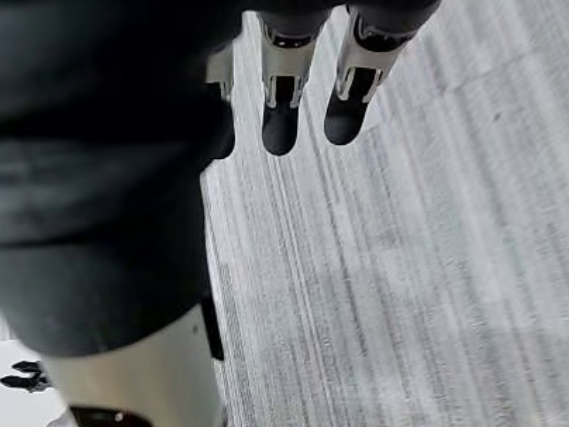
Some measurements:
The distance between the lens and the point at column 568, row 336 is 448 millimeters.
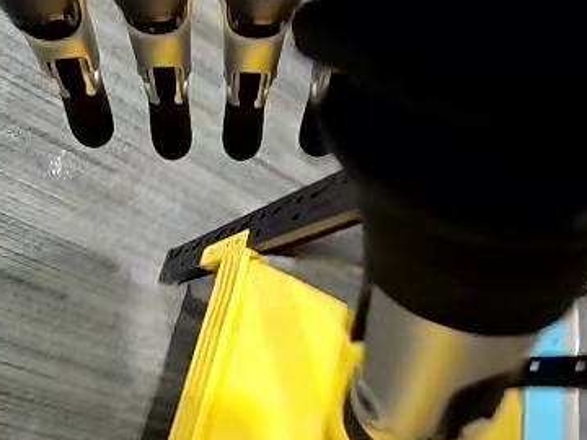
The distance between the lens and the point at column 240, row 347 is 422 millimeters.
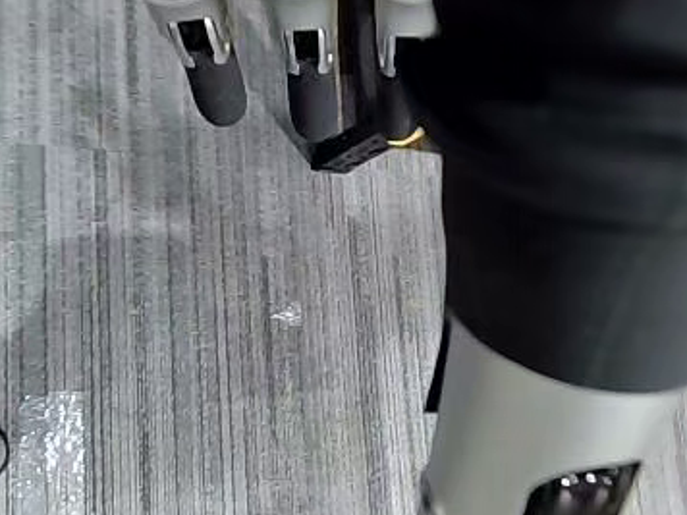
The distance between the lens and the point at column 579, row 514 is 60 millimeters.
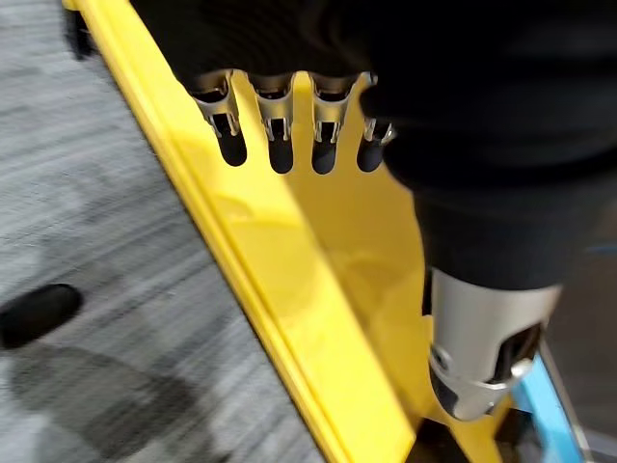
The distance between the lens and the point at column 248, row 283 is 369 millimeters.
